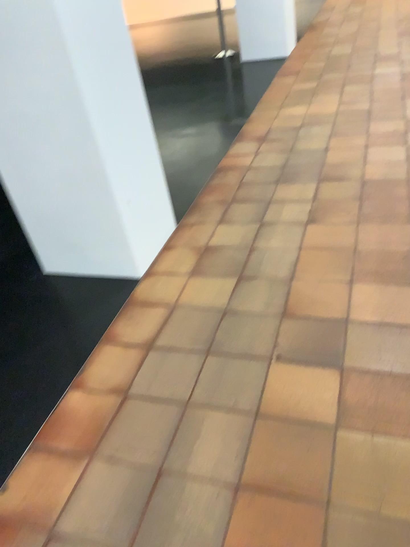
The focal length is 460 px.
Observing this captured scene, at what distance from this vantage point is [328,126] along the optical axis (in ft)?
11.8

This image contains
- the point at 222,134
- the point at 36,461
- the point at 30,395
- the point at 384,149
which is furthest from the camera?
the point at 222,134

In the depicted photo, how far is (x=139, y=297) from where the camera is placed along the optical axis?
2.16 metres

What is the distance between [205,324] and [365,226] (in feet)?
3.33

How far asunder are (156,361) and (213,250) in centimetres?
78

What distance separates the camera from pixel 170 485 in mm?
1369

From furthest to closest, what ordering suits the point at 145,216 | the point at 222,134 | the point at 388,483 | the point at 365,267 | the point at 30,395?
the point at 222,134 → the point at 145,216 → the point at 365,267 → the point at 30,395 → the point at 388,483

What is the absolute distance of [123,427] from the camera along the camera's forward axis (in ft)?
5.16

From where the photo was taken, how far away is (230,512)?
50.0 inches

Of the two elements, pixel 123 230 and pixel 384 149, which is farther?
pixel 384 149

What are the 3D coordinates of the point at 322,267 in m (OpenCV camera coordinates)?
(0.55, 0.00, 2.11)

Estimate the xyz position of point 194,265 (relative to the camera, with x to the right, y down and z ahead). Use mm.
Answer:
(-49, -13, 2303)

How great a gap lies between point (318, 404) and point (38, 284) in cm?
159

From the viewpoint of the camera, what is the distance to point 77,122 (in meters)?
1.85

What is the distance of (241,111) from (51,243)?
2653 mm

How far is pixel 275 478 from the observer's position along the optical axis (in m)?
1.33

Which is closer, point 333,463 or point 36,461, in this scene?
point 333,463

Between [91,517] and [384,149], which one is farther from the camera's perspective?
[384,149]

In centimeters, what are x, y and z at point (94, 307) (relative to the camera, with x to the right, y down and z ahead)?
(-52, 19, 217)

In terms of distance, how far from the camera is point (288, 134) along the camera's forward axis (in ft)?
11.7

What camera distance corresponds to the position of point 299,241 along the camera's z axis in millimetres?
2312

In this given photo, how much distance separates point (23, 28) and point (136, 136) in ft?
2.17

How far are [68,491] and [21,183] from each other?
4.58 feet
